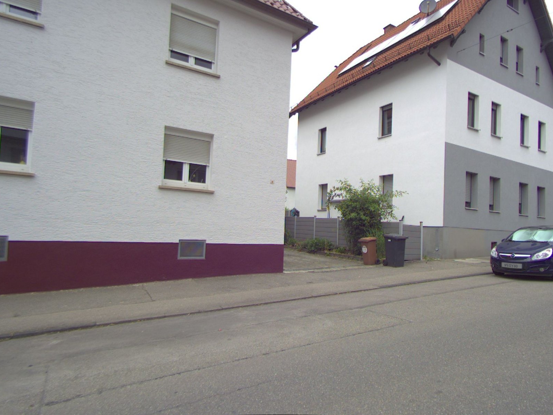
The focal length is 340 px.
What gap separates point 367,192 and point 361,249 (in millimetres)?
3275

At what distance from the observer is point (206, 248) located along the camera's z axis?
860 centimetres

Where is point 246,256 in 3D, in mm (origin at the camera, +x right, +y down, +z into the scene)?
(-808, 1262, 9204)

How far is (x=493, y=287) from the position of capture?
25.4 feet

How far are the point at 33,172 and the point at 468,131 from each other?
15.2 m

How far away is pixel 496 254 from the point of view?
962 centimetres

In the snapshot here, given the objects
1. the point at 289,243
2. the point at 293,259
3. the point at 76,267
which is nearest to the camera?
the point at 76,267

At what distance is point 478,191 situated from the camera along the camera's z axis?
1458cm

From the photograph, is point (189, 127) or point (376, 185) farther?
point (376, 185)

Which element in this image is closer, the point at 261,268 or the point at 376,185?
the point at 261,268

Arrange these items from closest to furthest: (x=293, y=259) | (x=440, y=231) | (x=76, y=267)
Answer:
(x=76, y=267)
(x=293, y=259)
(x=440, y=231)

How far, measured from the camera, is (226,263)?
29.1ft

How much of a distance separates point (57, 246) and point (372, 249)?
9185 mm

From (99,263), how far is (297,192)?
621 inches

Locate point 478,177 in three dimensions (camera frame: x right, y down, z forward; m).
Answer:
(8.75, -1.24, 14.60)

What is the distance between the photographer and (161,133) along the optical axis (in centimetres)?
816

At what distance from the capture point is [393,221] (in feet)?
40.8

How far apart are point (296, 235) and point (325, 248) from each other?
238cm

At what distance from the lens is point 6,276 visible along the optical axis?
21.7 feet

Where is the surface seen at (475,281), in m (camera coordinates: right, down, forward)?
(5.04, 1.79, 8.52)

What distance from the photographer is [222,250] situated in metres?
8.82

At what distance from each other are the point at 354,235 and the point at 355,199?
1.36m

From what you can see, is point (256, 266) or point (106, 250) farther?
point (256, 266)
